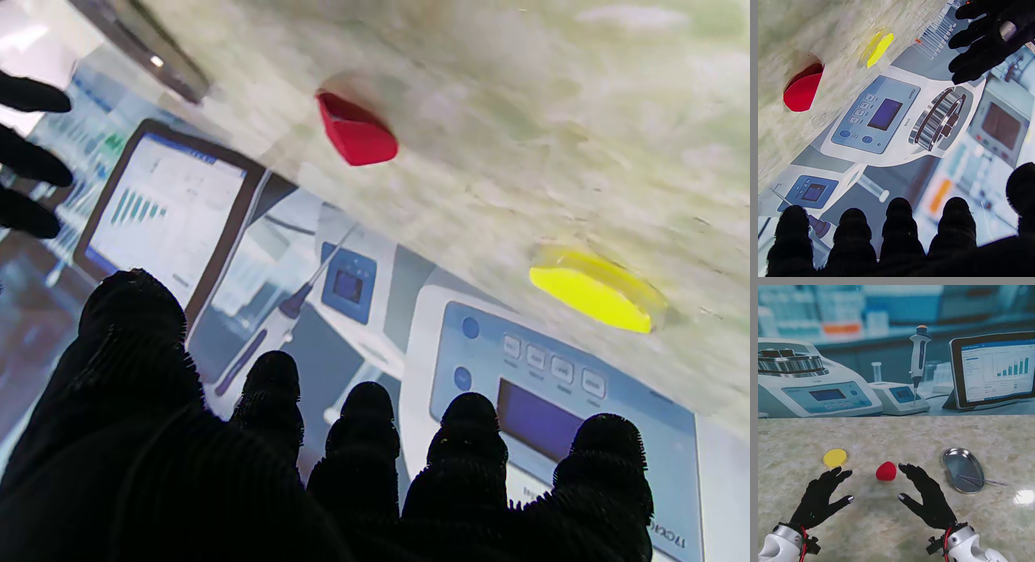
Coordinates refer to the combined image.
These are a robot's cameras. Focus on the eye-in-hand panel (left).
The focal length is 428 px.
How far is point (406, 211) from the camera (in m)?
0.440
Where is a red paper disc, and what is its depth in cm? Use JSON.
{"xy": [356, 133], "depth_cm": 30.1}
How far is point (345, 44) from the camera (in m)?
0.228
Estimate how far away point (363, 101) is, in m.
0.273
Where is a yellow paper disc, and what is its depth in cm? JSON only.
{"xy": [597, 294], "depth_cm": 28.3}
